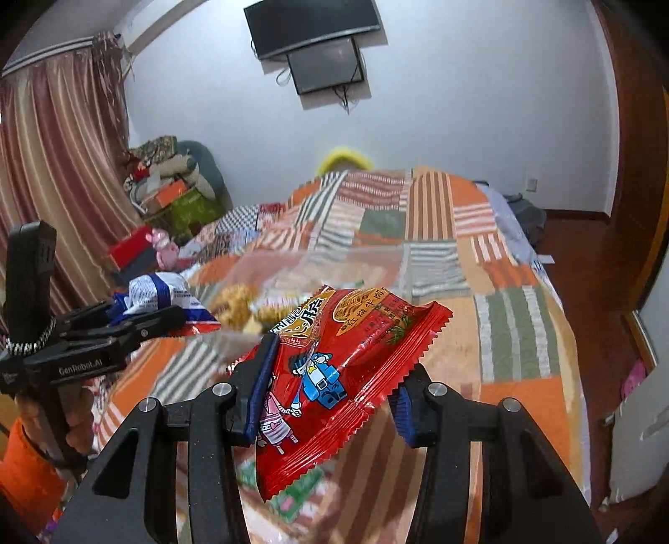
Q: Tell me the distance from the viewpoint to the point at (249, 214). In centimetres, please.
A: 111.3 cm or so.
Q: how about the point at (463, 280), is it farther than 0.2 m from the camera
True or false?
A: True.
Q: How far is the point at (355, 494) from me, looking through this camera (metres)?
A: The depth is 0.158 m.
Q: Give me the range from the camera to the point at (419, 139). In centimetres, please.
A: 130.6 cm.
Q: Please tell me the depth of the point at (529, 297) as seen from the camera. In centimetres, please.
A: Approximately 24.5 cm.
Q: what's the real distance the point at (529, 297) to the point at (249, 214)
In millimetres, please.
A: Roughly 1100 mm in a straight line.
